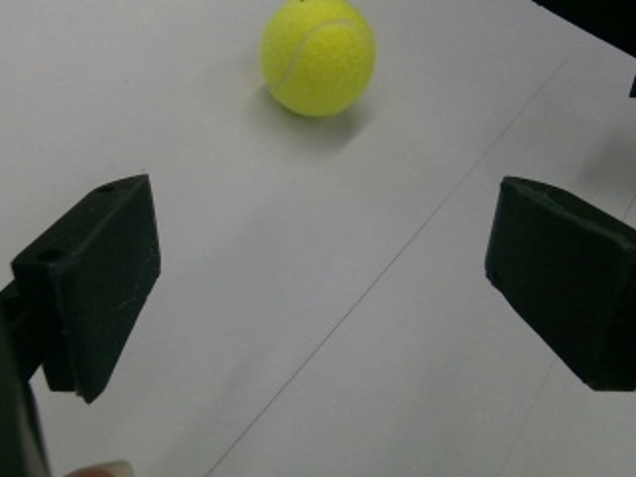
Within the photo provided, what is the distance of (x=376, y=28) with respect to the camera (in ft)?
1.105

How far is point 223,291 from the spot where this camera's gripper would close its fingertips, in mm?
105

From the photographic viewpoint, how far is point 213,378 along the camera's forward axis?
0.178 meters

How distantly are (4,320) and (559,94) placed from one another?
38.9cm

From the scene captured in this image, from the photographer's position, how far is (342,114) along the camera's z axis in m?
0.278

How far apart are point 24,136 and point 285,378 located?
0.184 m

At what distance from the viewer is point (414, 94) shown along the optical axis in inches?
12.01

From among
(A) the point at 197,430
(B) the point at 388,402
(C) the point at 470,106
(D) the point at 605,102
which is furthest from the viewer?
(D) the point at 605,102

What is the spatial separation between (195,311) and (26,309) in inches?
4.90

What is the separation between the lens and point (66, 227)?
0.251 feet

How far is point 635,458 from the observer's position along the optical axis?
20.4 cm

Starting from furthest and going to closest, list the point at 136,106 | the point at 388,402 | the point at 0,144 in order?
the point at 136,106
the point at 0,144
the point at 388,402

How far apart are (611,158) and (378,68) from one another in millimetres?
178

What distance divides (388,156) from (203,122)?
113mm

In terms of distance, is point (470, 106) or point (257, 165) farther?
point (470, 106)

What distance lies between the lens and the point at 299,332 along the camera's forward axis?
0.197m

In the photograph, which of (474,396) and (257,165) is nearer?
(474,396)

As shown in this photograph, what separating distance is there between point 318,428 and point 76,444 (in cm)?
9.3

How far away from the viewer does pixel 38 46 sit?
0.253 meters

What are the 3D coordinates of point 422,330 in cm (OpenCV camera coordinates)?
(5.0, 4.5, 21.3)

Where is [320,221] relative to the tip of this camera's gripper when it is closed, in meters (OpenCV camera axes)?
(0.002, -0.004, 0.124)

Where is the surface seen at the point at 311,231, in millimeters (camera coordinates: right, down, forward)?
(-4, -4, 227)

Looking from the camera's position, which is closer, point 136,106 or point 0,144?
point 0,144

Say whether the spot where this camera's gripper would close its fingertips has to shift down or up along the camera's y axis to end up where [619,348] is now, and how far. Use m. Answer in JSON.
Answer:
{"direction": "down", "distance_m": 0.024}

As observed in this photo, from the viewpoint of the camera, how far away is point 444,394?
199 millimetres

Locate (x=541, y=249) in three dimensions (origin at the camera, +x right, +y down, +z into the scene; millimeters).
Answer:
(45, 2, 89)

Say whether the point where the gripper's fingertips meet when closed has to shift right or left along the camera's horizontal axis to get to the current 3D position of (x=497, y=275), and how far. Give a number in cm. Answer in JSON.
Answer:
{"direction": "right", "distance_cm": 4.3}
